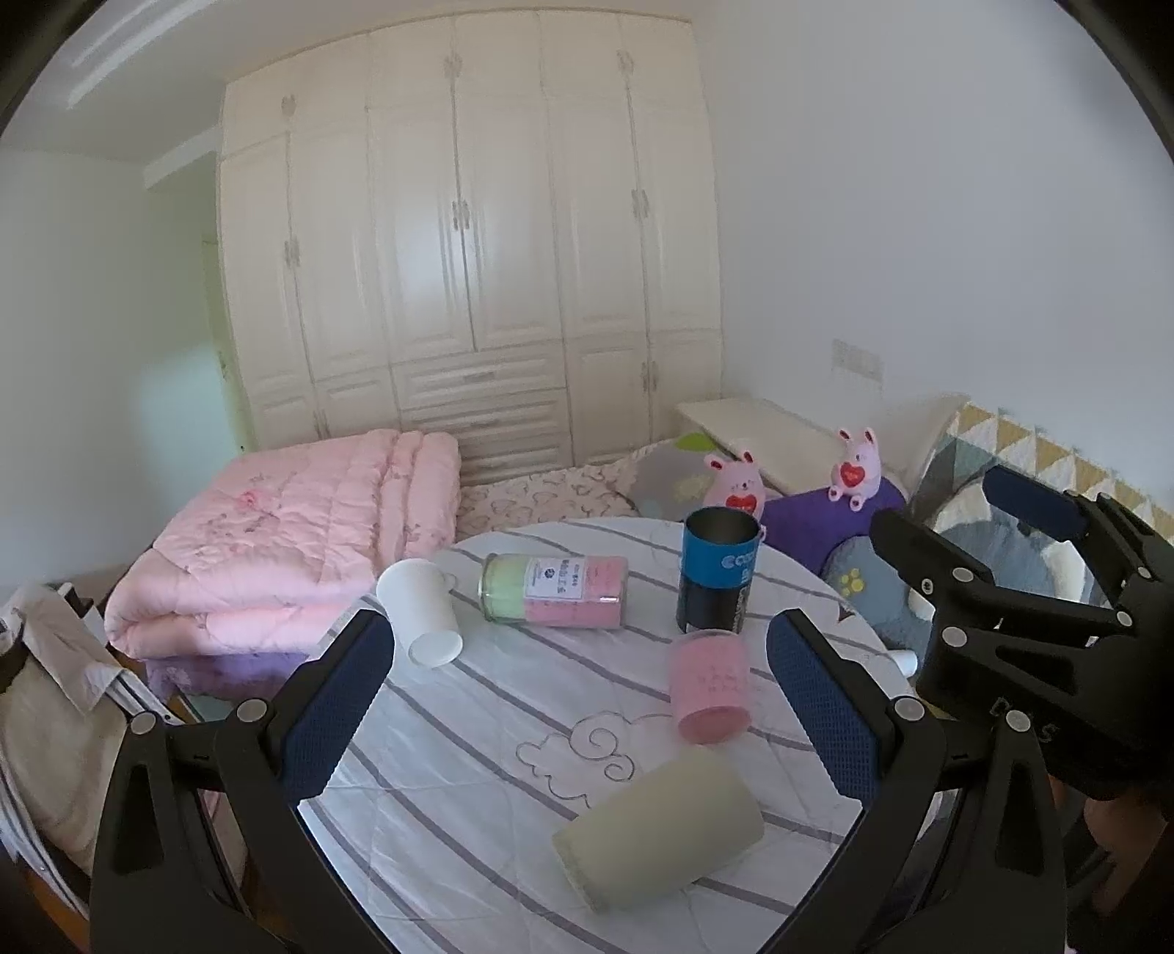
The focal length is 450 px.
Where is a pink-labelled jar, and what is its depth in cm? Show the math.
Position in the image: (544, 591)
Edges: (479, 589), (624, 592)
Size in pixels = sqrt((624 - 479)^2 + (592 - 589)^2) = 145 px
Actual size: about 13.1 cm
Depth = focal length * actual size / size in pixels = 450 * 13.1 / 145 = 40.7 cm
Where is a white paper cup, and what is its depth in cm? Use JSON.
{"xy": [413, 597], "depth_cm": 37.5}
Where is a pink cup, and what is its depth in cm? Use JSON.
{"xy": [711, 664], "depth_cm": 29.1}
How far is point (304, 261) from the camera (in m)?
1.564
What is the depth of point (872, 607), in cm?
69.4
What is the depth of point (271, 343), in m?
1.671
